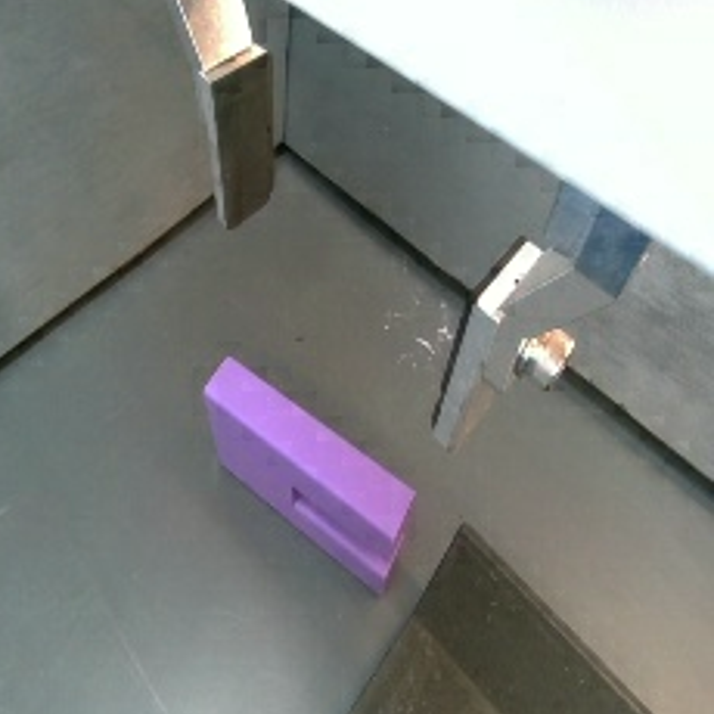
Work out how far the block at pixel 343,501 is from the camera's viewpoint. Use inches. 8in, roughly.
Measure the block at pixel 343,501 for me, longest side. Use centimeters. I make the block at pixel 343,501 about 10cm.
